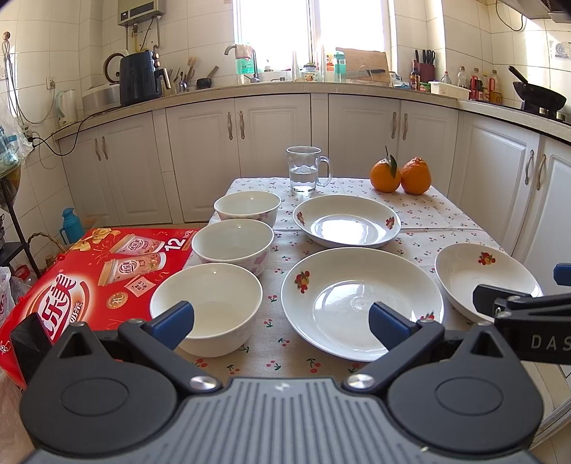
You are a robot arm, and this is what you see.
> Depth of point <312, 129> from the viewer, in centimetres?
127.6 centimetres
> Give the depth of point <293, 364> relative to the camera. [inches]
9.2 inches
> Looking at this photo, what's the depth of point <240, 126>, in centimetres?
126.7 centimetres
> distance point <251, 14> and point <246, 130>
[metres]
0.999 metres
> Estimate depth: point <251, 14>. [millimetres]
1397 millimetres
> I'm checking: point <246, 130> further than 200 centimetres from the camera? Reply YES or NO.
NO
